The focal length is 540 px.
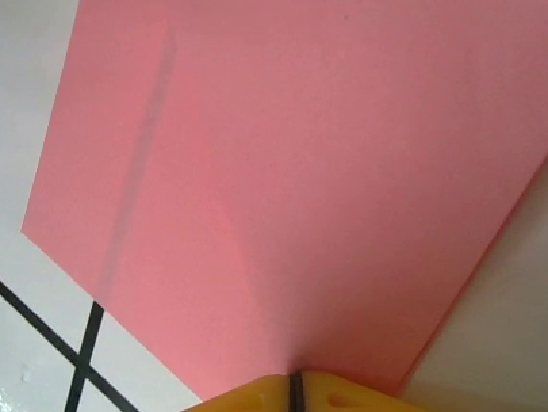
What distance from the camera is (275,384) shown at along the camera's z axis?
0.08 metres

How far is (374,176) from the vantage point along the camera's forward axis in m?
0.08

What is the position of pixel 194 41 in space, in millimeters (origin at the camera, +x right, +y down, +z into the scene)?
(-14, -30, 97)

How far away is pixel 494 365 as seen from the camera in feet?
0.25

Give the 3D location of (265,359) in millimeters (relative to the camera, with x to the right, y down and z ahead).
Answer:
(-1, 28, 98)

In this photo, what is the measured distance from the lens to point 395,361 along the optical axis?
0.08 m

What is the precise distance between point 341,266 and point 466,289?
0.064 feet

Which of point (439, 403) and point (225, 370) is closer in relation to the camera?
point (439, 403)

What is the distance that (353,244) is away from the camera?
8.5 cm

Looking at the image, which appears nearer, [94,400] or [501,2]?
[501,2]

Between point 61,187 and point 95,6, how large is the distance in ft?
0.14

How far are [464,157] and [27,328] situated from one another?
0.387 feet

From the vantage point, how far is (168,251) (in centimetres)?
10.8

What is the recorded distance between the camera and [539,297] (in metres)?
0.07

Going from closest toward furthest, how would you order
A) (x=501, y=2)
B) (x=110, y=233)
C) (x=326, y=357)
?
(x=501, y=2)
(x=326, y=357)
(x=110, y=233)

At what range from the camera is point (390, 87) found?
0.08m

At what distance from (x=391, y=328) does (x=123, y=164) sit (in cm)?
6.4

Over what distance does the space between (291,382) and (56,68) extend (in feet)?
0.28

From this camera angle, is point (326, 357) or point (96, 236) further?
point (96, 236)

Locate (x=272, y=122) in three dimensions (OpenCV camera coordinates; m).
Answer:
(0.000, -0.014, 0.090)

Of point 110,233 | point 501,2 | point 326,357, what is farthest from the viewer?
point 110,233

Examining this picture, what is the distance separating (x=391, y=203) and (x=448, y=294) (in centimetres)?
1.6

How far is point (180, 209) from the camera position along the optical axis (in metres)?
0.10
